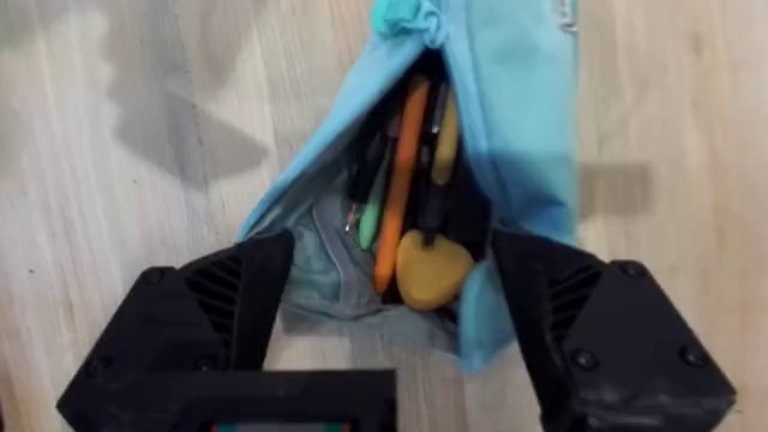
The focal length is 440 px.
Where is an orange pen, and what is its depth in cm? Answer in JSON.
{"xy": [390, 229], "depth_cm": 23.1}
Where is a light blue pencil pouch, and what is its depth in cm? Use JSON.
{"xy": [505, 41], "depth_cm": 17.6}
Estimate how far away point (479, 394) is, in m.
0.264
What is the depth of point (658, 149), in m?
0.240
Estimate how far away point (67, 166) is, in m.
0.281
